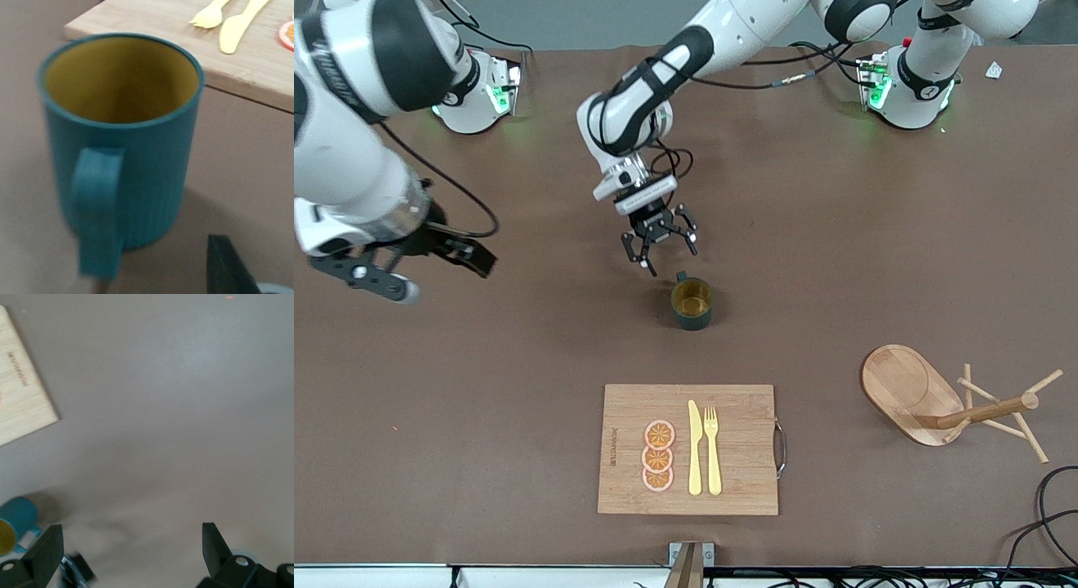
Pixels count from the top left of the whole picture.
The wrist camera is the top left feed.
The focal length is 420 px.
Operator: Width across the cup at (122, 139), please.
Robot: That'd be about 7.2 cm.
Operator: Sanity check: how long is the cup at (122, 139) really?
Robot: My estimate is 12.1 cm.
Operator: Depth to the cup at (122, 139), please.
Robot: Approximately 18.1 cm.
